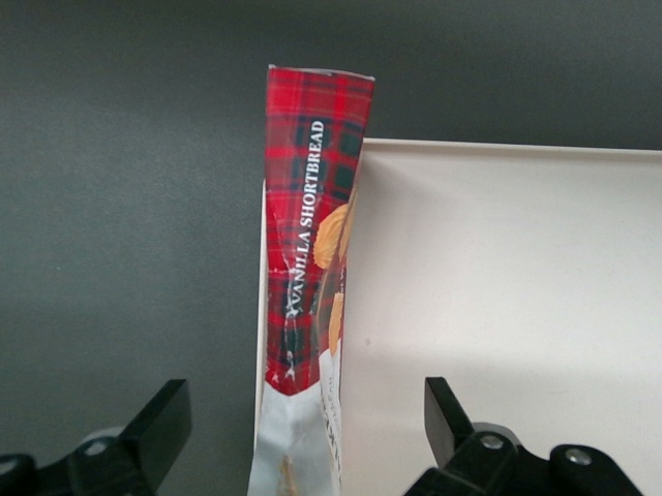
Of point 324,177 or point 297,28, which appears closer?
point 324,177

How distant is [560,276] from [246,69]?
9.89 inches

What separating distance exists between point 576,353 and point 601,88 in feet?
0.604

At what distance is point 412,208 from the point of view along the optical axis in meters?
0.266

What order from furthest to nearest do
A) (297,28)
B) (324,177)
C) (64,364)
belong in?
(297,28) → (64,364) → (324,177)

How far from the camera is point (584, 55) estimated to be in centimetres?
27.9

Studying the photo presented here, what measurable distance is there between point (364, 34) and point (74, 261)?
243 mm

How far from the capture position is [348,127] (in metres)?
0.152

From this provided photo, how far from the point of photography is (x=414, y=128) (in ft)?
0.885

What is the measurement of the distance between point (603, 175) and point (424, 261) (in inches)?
5.47

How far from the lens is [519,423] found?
0.259m

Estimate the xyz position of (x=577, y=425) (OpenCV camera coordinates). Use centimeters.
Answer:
(15.9, 11.3, 26.1)

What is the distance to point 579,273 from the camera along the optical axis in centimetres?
26.8

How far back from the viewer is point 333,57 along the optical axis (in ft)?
0.888

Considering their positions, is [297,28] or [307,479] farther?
[297,28]

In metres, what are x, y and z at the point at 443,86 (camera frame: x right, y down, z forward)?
(0.075, -0.114, 0.273)

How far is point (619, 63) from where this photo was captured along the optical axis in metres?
0.279

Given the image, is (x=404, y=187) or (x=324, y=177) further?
(x=404, y=187)

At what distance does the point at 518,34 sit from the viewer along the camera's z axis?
0.911 feet

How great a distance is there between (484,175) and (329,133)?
0.159 metres

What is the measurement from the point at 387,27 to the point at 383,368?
23.0 centimetres

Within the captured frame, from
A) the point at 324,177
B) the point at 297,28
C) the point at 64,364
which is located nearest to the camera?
the point at 324,177

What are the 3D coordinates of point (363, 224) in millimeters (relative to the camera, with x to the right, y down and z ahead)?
(19, -19, 263)
